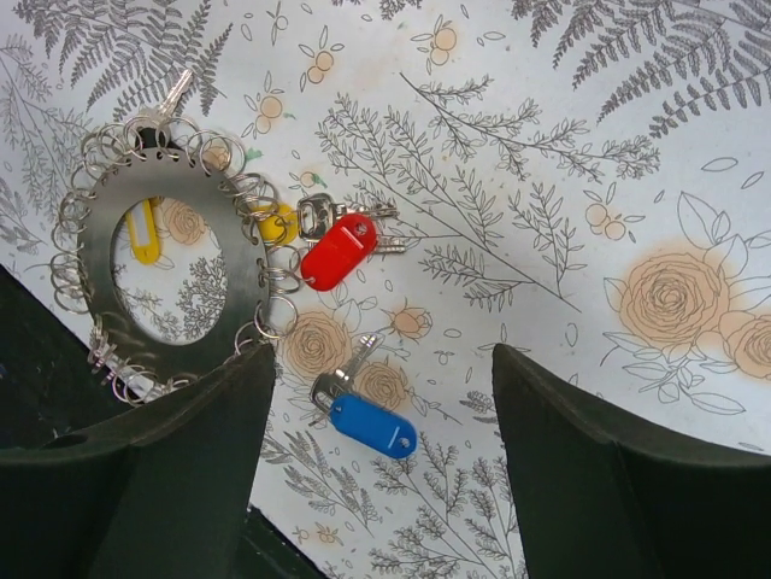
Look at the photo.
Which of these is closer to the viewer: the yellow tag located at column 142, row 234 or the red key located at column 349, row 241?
red key
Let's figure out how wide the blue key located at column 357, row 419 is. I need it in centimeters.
2.2
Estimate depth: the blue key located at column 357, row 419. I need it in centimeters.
24.9
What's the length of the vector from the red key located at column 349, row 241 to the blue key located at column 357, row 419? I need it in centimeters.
9.3
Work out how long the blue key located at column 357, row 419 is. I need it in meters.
0.049
